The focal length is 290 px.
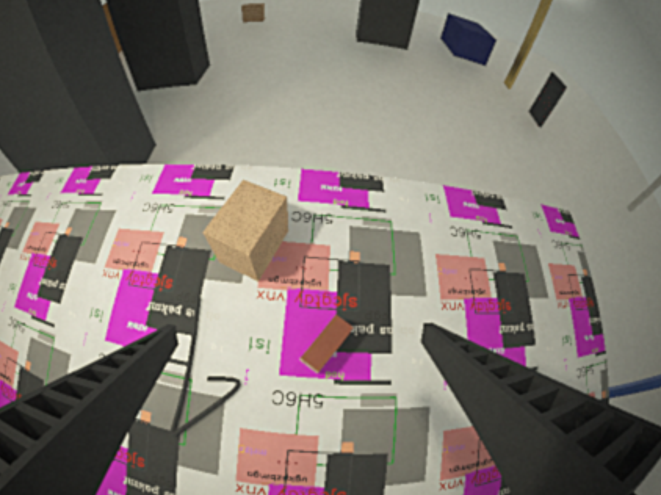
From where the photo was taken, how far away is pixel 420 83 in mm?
1930

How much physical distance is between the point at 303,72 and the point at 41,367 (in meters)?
2.163

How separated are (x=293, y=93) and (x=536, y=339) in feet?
6.025

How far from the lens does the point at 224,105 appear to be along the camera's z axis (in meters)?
1.576

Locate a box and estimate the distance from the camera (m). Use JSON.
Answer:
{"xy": [249, 229], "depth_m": 0.308}

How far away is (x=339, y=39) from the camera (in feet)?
7.231

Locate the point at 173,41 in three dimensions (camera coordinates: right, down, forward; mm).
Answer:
(-998, -1355, 1341)

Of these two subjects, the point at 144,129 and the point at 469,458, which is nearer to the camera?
the point at 469,458

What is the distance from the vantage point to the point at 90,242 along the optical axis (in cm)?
35.9

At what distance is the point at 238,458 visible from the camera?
261 mm

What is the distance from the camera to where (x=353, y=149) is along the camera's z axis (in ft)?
4.825

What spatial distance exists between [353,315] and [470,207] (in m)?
0.289

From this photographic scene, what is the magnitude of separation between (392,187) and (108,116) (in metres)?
1.245

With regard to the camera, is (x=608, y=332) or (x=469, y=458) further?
(x=608, y=332)

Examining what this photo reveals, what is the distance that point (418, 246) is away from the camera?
16.42 inches

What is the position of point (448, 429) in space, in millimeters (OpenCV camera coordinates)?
(156, 232, 298)

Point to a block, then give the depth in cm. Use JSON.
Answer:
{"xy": [326, 343], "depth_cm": 30.7}

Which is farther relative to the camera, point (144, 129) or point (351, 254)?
point (144, 129)

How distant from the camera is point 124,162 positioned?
1.098 m
